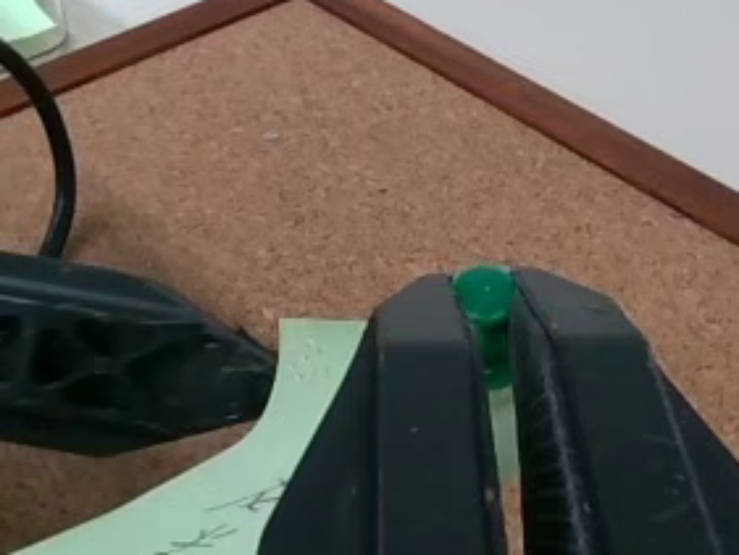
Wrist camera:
less depth (the spot at pixel (451, 501) vs the spot at pixel (511, 332)) = spot at pixel (451, 501)
distance camera to the spot at pixel (582, 151) (centimeters) = 30.9
the spot at pixel (493, 72) z-depth (centimeters) = 34.3
spatial distance the spot at pixel (493, 72) to the spot at pixel (201, 403) (centimeters) = 21.7
the spot at pixel (272, 161) to the spot at pixel (319, 453) straight line (centimeters) = 24.5
